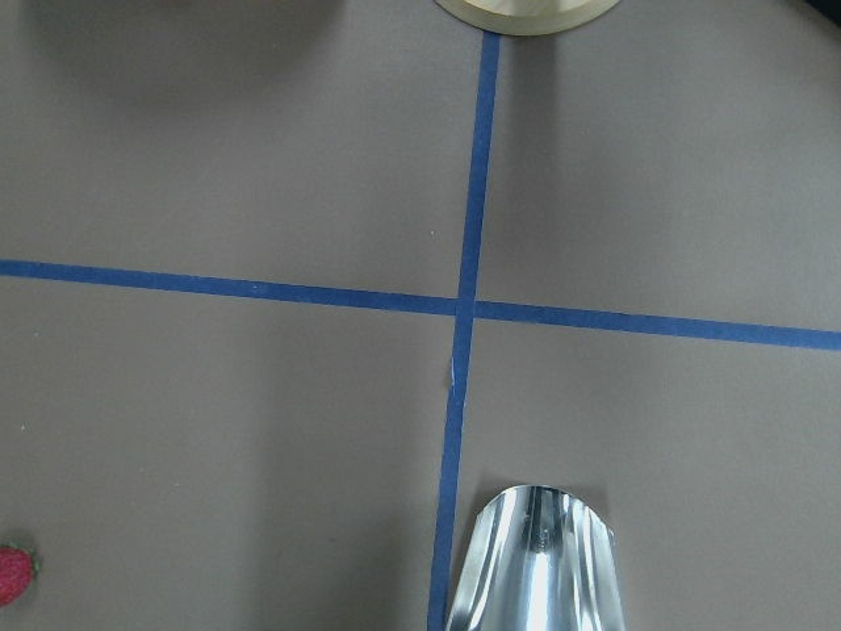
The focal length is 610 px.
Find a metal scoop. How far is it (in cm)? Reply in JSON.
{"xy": [539, 572], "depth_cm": 32.3}
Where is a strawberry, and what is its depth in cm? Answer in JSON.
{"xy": [19, 564], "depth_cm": 35.4}
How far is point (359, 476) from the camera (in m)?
0.351
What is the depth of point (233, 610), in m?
0.354
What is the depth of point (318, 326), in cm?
35.7
